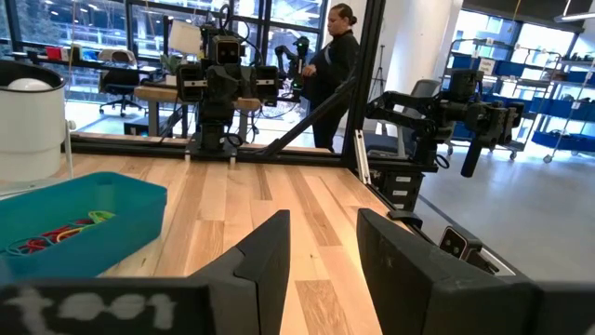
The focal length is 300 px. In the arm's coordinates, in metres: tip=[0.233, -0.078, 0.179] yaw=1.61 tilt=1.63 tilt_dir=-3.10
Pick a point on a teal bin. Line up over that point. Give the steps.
Teal bin: pixel (40, 210)
Going straight down, the gripper lands: below the image
Error right in the image ≈ -0.321 m
Error up in the image ≈ 0.246 m
Image right, in the arm's axes = (cos(yaw), sin(yaw)) = (cos(1.61), sin(1.61)) = (-0.039, 0.999)
Image up, in the arm's axes = (-sin(yaw), cos(yaw)) = (-0.999, -0.039)
Move = error right × image right + error up × image up = -0.321 × (-0.039, 0.999) + 0.246 × (-0.999, -0.039) = (-0.233, -0.330) m
Target = tip + move = (0.233, -0.078) + (-0.233, -0.330) = (0.000, -0.408) m
Distance to move = √((-0.233)² + (-0.330)²) = 0.404 m
Lined up to begin with (within 0.02 m)? 0.404 ≥ 0.02, so no
